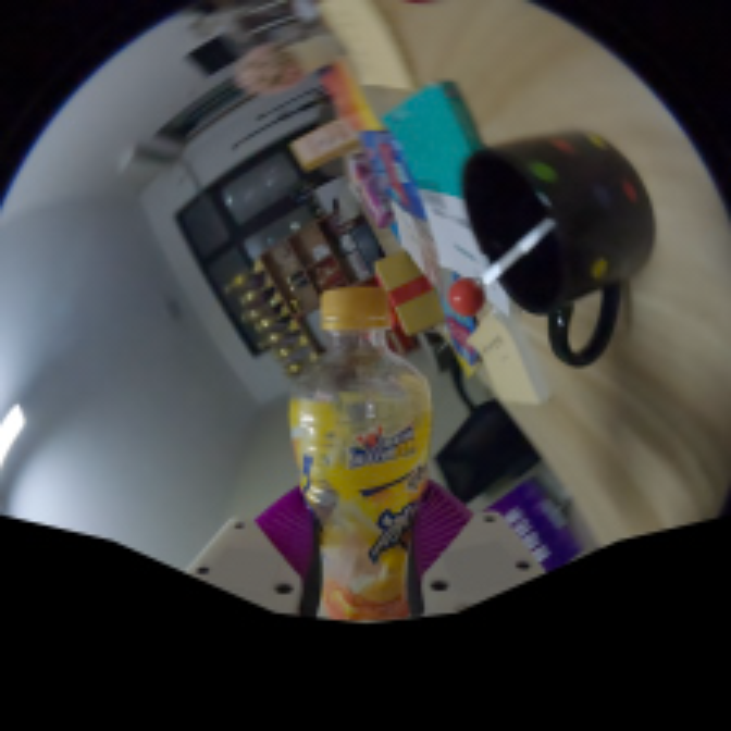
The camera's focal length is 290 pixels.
What depth does the camera see the point at [213, 350] at, in metres? Answer: 3.31 m
I'd like the distance from the camera to the point at [455, 256]. Use metres. Answer: 0.38 m
is the point at [553, 517] more distant from the lens than the point at [285, 458]
True or false? Answer: false
Looking at this photo, what's the depth of the point at [451, 438], in metres? Answer: 1.57 m
what's the real distance the point at [207, 461] to the point at [285, 458]
Use metres. Answer: 0.85 m
Which sits in front relative to the camera, the point at [207, 461] or the point at [569, 536]? Answer: the point at [569, 536]
